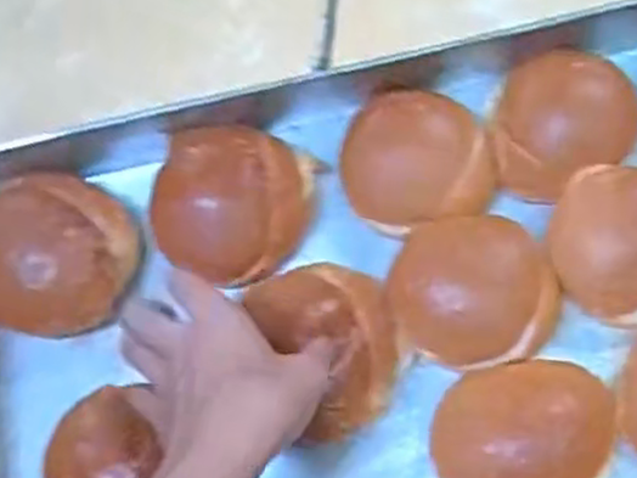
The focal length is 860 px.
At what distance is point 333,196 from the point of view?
23.67 inches

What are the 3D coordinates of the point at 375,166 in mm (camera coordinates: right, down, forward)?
(41, -47, 588)

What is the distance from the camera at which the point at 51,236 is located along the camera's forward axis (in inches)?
22.37

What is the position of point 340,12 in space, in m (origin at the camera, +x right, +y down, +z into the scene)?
(0.022, -0.163, 0.663)

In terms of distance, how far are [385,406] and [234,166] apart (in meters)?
0.179

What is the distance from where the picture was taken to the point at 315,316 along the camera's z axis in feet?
1.748

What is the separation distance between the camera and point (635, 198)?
539 millimetres

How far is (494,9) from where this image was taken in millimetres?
665

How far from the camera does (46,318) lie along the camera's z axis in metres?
0.570

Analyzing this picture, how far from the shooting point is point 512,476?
1.539 feet

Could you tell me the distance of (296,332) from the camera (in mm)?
539

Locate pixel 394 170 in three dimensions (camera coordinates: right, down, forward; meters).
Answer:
(0.055, -0.044, 0.589)

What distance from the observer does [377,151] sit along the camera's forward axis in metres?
0.587

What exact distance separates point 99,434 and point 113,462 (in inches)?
0.73

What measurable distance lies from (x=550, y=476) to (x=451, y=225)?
0.170 m

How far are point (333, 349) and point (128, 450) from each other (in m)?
0.136
